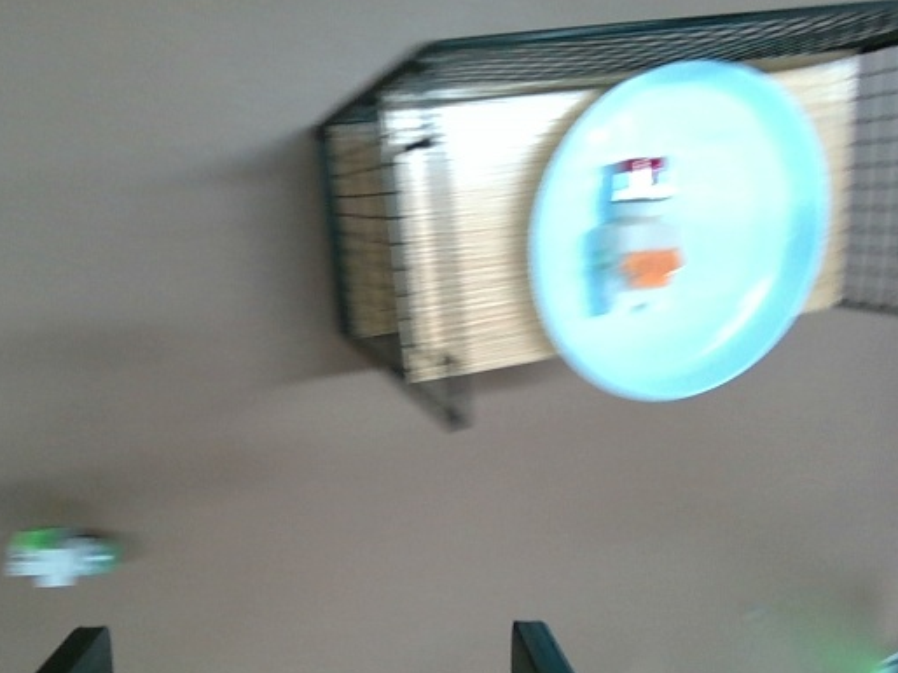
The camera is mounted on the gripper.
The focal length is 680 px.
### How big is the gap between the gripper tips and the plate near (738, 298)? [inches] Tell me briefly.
Approximately 14.1 inches.

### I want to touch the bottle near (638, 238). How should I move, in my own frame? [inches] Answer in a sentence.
I'd say 6.2 inches to the right, 4.8 inches up and 8.0 inches forward.

